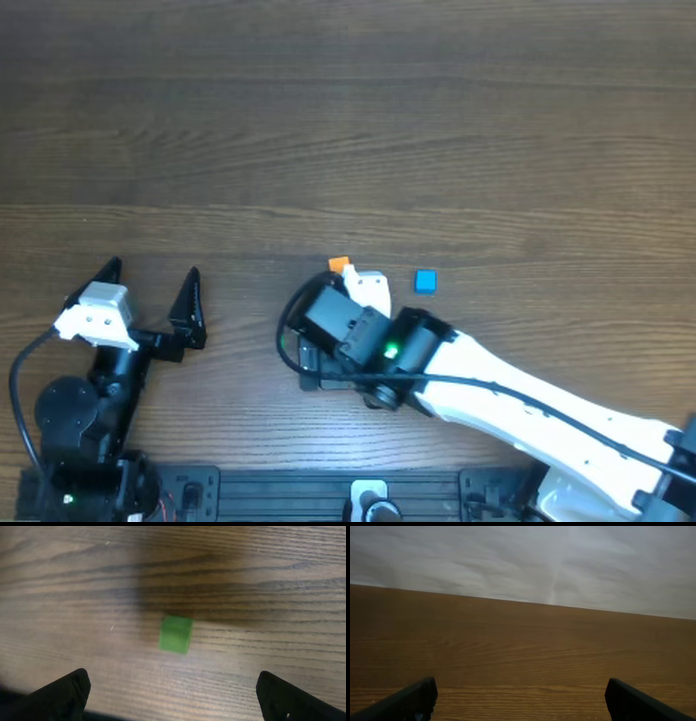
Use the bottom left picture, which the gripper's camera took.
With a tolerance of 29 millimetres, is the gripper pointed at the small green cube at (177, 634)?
Yes.
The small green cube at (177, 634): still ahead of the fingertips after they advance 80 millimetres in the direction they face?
No.
